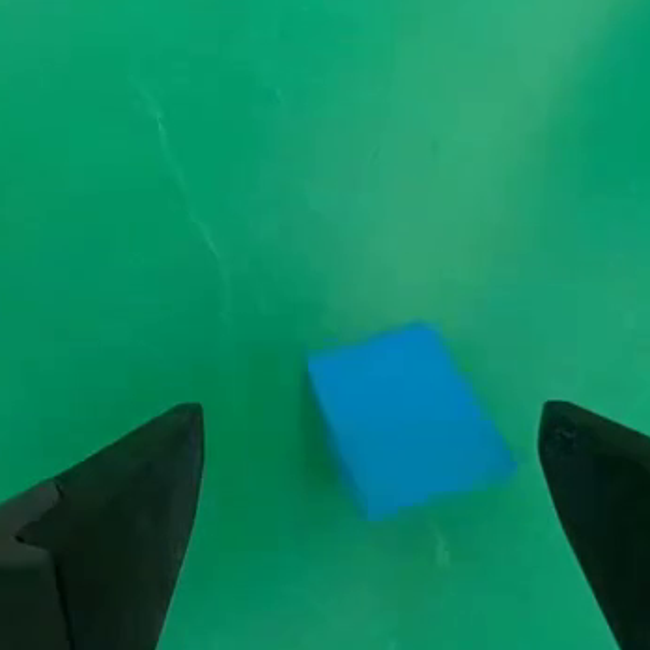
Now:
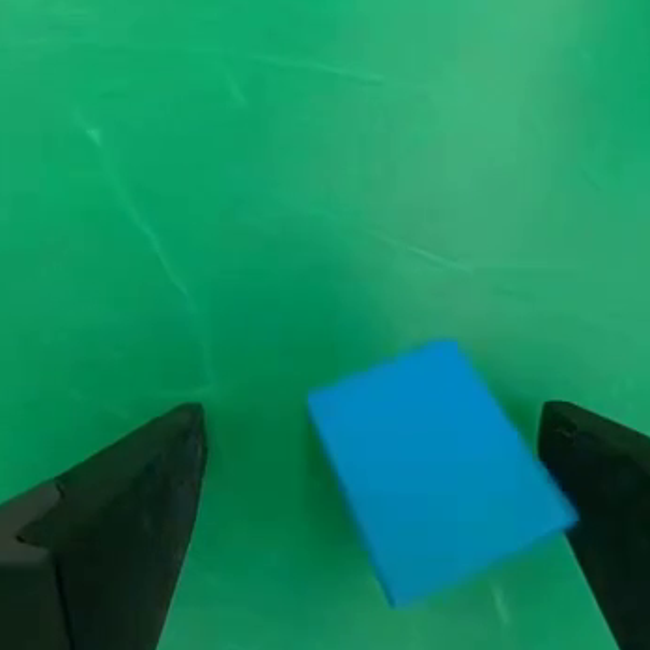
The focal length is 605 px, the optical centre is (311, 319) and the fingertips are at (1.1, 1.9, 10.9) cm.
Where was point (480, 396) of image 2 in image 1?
[453, 370]
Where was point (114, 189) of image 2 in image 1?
[171, 171]
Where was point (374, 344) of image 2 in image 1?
[370, 326]
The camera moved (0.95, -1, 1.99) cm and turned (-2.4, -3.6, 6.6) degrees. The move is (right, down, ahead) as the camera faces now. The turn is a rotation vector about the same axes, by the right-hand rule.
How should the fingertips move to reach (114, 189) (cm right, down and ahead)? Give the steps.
Same point in image 1: (171, 171)
Lens distortion: small
With the camera's turn undone = (171, 171) rotated by (2.4, 3.6, -6.6) degrees = (192, 161)
Parallax in x = 192 - 114 = 78 px
Pixels from centre = 192 - 311 = -119 px
Depth = (focal length * move right - pixels from centre * move ahead) / parallax = (605 * 0.95 - (-119) * 1.99) / 78 = (574.75 - (-236.81)) / 78 = 811.56 / 78 = 10.4 cm
Right of the camera = (x - centre x) * depth / focal length = (114 - 311) * 10.4 / 605 = -3.4 cm
Down from the camera = (y - centre y) * depth / focal length = (189 - 319) * 10.4 / 605 = -2.2 cm
Offset = (right, down, depth) - fingertips = (-3.4, -2.2, 10.4) - (1.1, 1.9, 10.9) = (-4.5, -4.1, -0.5) cm
Between the fingers? no
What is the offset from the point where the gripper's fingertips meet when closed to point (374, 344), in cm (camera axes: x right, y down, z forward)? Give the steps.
Same point in image 1: (370, 326)
Lens distortion: small
With the camera's turn undone = (370, 326) rotated by (2.4, 3.6, -6.6) degrees = (408, 292)
Parallax in y = 292 - 344 = -52 px
Pixels from centre = 292 - 319 = -27 px
Depth = (focal length * move down - pixels from centre * move ahead) / parallax = (605 * (-1) - (-27) * 1.99) / (-52) = (-605 - (-53.73)) / (-52) = -551.27 / (-52) = 10.6 cm
Right of the camera = (x - centre x) * depth / focal length = (374 - 311) * 10.6 / 605 = 1.1 cm
Down from the camera = (y - centre y) * depth / focal length = (344 - 319) * 10.6 / 605 = 0.4 cm
Offset = (right, down, depth) - fingertips = (1.1, 0.4, 10.6) - (1.1, 1.9, 10.9) = (0.0, -1.5, -0.3) cm
Between the fingers? maybe
